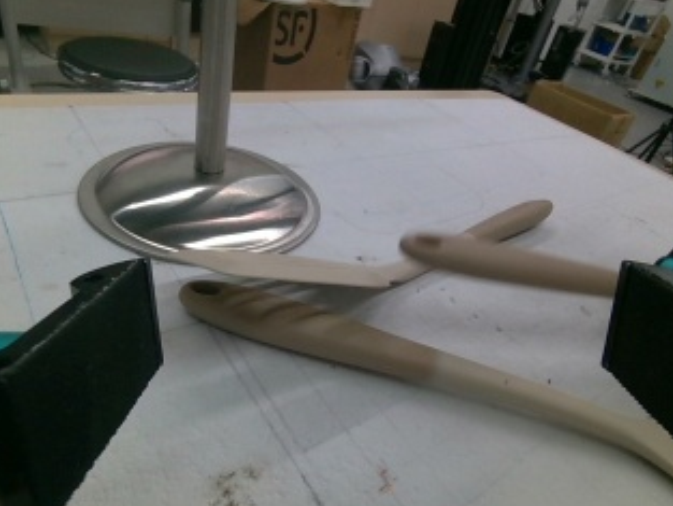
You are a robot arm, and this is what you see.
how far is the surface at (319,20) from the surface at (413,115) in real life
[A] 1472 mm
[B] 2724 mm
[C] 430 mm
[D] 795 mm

A

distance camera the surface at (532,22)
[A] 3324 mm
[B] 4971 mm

A

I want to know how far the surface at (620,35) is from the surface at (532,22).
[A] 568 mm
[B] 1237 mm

B

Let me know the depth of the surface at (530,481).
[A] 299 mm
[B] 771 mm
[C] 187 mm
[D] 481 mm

C

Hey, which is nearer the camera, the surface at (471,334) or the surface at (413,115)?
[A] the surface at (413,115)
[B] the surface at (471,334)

B

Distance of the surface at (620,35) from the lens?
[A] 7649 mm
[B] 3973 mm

B

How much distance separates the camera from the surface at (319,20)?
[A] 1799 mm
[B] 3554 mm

A

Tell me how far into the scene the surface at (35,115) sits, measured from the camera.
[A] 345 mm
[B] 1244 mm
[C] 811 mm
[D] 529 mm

A

